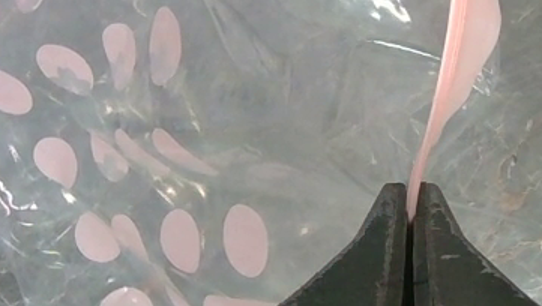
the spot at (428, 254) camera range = 10.0 cm
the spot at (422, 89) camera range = 33.3 cm
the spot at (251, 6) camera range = 36.9 cm
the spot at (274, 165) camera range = 37.1 cm
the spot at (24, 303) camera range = 39.4 cm
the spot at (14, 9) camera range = 42.3 cm
